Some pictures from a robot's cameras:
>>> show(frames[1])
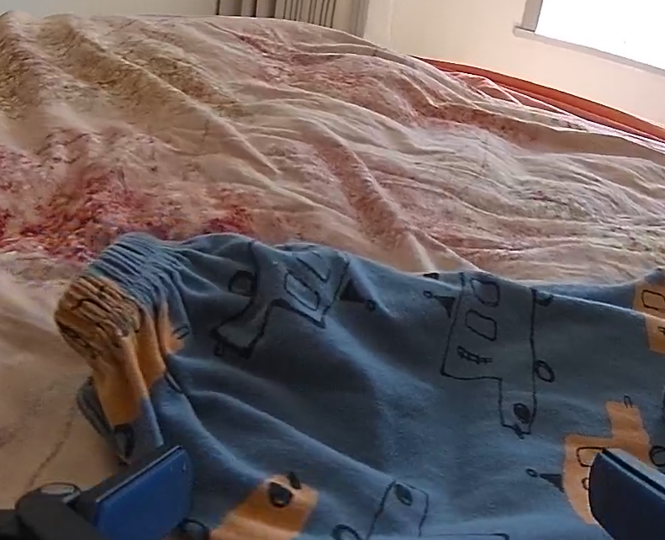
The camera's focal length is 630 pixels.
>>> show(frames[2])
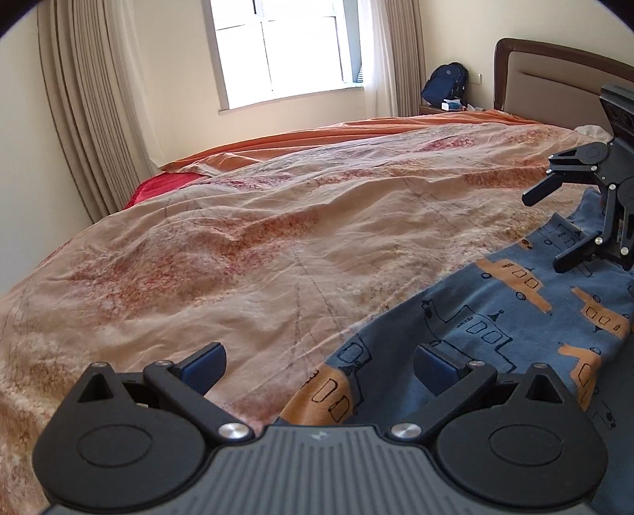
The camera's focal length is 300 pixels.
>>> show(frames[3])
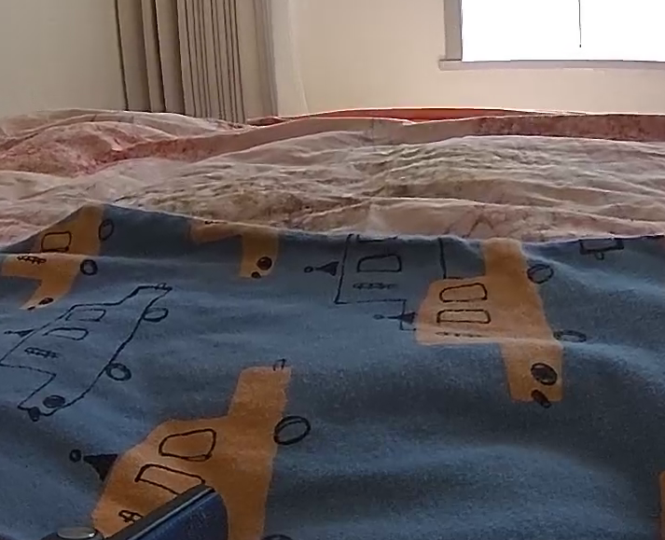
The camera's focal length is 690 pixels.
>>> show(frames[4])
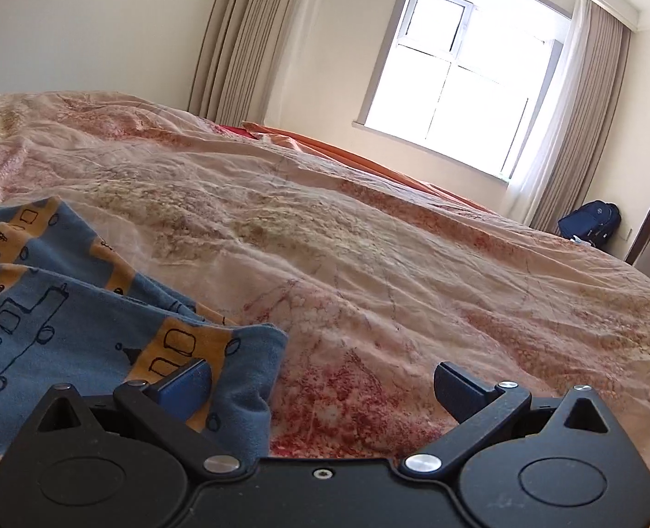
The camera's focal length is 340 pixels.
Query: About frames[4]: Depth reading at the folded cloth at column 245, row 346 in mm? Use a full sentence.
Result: From where the picture was taken, the folded cloth at column 245, row 346 is about 143 millimetres away.
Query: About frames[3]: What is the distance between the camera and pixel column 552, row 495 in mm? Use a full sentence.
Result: The camera is separated from pixel column 552, row 495 by 137 millimetres.
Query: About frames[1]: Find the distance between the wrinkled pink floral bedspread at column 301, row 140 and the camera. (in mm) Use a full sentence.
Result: In camera coordinates, the wrinkled pink floral bedspread at column 301, row 140 has a depth of 399 millimetres.
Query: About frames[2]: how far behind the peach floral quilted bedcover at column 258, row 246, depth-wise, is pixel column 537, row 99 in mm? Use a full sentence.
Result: Seen from the camera, pixel column 537, row 99 lies further off than the peach floral quilted bedcover at column 258, row 246 by about 802 millimetres.
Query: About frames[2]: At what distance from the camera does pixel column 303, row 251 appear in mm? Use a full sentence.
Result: The scene depth at pixel column 303, row 251 is 300 millimetres.
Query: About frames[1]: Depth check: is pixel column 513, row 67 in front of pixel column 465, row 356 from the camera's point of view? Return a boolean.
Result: false
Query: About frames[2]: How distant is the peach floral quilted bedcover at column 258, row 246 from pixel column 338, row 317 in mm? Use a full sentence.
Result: The 3D distance between pixel column 338, row 317 and the peach floral quilted bedcover at column 258, row 246 comes to 136 millimetres.
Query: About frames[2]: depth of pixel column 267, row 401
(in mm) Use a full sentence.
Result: The scene depth at pixel column 267, row 401 is 172 millimetres.
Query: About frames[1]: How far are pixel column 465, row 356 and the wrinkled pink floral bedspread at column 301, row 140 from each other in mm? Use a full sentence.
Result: The wrinkled pink floral bedspread at column 301, row 140 lies at a distance from pixel column 465, row 356 of about 218 millimetres.
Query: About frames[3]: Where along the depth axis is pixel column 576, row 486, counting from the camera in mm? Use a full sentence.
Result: In camera coordinates, pixel column 576, row 486 has a depth of 138 millimetres.
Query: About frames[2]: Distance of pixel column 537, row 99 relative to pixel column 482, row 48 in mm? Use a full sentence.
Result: The straight-line distance between pixel column 482, row 48 and pixel column 537, row 99 is 735 millimetres.
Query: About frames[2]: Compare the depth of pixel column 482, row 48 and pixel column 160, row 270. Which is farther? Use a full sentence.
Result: Given pixel column 482, row 48 and pixel column 160, row 270, the farther one from the lens is pixel column 482, row 48.
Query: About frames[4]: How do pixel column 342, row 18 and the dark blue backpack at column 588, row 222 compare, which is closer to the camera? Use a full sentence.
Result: Between pixel column 342, row 18 and the dark blue backpack at column 588, row 222, the one that comes first in depth is the dark blue backpack at column 588, row 222.
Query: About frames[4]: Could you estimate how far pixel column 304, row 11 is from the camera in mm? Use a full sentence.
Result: As far as I can tell, pixel column 304, row 11 is 1950 millimetres from the camera.
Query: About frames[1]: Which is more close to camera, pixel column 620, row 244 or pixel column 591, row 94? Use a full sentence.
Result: When pixel column 620, row 244 and pixel column 591, row 94 are compared by distance to the camera, the closer is pixel column 620, row 244.
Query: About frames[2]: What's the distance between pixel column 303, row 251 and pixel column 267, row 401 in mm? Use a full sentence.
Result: A straight line from pixel column 303, row 251 to pixel column 267, row 401 would be 165 millimetres long.
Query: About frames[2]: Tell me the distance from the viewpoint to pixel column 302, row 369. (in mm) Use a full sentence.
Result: The scene depth at pixel column 302, row 369 is 192 millimetres.
